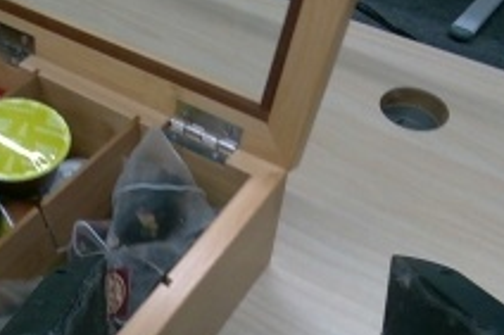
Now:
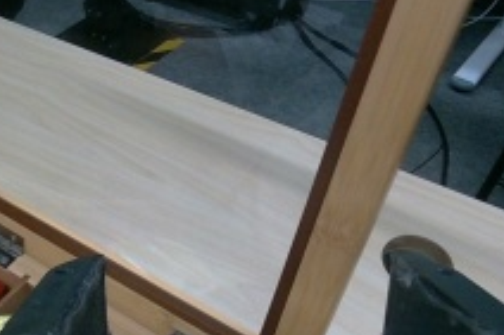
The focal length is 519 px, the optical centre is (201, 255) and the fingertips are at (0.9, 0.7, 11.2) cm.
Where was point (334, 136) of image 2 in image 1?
out of view
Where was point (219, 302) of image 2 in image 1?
[224, 73]
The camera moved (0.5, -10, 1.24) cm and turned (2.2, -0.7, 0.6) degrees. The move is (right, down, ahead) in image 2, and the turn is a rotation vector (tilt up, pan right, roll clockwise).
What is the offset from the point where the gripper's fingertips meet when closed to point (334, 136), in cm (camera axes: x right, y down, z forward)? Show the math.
Same point in image 1: out of view, so can't triangulate
Depth by eye ≈ 16.9 cm
Right of the camera = (x − centre x) × depth ÷ focal length = (334 − 201) × 16.9 ÷ 519 = 4.3 cm
Down from the camera = (y − centre y) × depth ÷ focal length = (136 − 255) × 16.9 ÷ 519 = -3.9 cm
From the fingertips = (right, down, depth) − fingertips = (4.3, -3.9, 16.9) − (0.9, 0.7, 11.2) = (3.4, -4.6, 5.7) cm
Would the fingertips close on that exact spot? no
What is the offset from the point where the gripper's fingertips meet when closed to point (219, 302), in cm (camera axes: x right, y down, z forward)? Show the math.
Same point in image 1: (224, 73)
Lens distortion: small
With the camera's turn undone = (224, 73) rotated by (-2.2, 0.7, -0.6) degrees = (228, 95)
Disparity in y = 95 − 302 = -207 px
Pixels from centre = 95 − 255 = -160 px
Depth = (focal length × move down − pixels from centre × move ahead) ÷ disparity = (519 × (-10) − (-160) × 1.24) ÷ (-207) = (-5190 − (-198.4)) ÷ (-207) = -4991.6 ÷ (-207) = 24.1 cm
Right of the camera = (x − centre x) × depth ÷ focal length = (219 − 201) × 24.1 ÷ 519 = 0.8 cm
Down from the camera = (y − centre y) × depth ÷ focal length = (302 − 255) × 24.1 ÷ 519 = 2.2 cm
From the fingertips = (right, down, depth) − fingertips = (0.8, 2.2, 24.1) − (0.9, 0.7, 11.2) = (-0.1, 1.5, 12.9) cm
Would the fingertips close on that exact spot? no
